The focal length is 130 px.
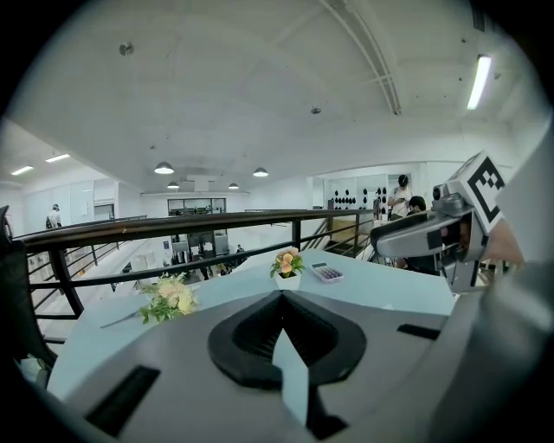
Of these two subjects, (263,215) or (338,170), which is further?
(338,170)

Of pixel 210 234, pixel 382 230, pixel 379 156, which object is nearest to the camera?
pixel 382 230

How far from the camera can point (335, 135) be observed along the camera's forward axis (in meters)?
3.101

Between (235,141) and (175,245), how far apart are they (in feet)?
17.757

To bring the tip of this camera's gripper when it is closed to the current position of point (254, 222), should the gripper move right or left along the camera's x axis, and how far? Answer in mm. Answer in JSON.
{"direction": "left", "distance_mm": 144}

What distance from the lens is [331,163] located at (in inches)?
138.22

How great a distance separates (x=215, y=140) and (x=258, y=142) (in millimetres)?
1364

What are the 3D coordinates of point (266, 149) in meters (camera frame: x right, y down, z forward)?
(-0.488, -2.684, 4.258)

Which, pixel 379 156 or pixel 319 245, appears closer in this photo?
pixel 379 156

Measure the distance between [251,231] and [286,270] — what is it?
19.172ft

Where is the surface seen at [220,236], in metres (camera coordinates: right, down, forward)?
(-3.274, 0.671, 6.796)

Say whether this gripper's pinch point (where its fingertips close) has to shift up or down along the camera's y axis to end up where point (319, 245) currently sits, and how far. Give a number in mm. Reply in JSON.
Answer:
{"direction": "down", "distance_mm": 570}

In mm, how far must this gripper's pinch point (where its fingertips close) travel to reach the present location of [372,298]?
404

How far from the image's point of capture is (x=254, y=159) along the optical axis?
4818 millimetres

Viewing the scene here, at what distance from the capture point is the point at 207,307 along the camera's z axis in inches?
12.35

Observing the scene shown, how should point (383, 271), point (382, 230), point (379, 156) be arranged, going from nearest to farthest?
point (382, 230), point (383, 271), point (379, 156)

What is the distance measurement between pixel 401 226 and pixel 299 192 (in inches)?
185.70

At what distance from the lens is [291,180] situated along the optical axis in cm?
486.2

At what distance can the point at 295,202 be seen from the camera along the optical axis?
482.5cm

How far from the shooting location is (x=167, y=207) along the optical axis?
4.632 meters

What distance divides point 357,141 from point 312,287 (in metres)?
3.887

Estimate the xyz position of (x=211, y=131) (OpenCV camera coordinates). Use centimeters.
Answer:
(-188.3, -258.5, 291.3)

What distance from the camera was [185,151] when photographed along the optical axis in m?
3.396

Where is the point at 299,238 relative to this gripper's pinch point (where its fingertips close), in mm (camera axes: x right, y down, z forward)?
(141, 50, 851)

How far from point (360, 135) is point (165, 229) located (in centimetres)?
414.6

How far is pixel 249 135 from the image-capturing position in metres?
3.442

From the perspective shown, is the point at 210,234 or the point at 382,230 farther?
the point at 210,234
